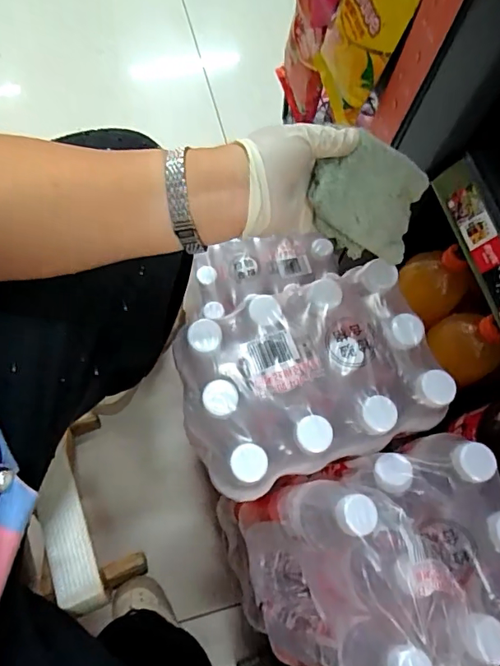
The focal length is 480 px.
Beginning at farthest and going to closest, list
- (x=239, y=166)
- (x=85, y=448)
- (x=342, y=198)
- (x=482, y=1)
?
1. (x=85, y=448)
2. (x=482, y=1)
3. (x=342, y=198)
4. (x=239, y=166)

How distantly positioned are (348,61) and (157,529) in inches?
28.71

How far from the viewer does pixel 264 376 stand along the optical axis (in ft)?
1.40

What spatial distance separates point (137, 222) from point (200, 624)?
668 millimetres

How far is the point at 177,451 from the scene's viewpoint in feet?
2.71

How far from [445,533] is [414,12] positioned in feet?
1.62

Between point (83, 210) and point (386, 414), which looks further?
point (386, 414)

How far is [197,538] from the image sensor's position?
0.79 metres

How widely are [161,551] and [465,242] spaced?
0.64 m

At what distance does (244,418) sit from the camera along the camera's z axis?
0.42 m

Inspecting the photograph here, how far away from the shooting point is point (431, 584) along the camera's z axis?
394mm

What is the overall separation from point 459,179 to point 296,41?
15.47 inches

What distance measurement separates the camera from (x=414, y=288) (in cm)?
64.1

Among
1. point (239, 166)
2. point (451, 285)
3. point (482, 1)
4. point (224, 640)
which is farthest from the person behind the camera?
point (224, 640)

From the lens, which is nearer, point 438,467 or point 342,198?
point 342,198

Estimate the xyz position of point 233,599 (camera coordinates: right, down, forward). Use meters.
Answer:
(-0.026, 0.411, 0.759)

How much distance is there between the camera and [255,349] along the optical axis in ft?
1.43

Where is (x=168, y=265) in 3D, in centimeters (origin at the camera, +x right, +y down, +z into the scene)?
(-7.3, -6.1, 43.5)

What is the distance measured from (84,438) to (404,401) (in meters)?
0.58

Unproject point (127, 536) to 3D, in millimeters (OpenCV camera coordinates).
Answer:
(-198, 326, 785)

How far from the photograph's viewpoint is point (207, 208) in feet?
1.06

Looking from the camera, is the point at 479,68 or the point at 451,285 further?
the point at 451,285

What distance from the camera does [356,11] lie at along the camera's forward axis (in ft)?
1.80
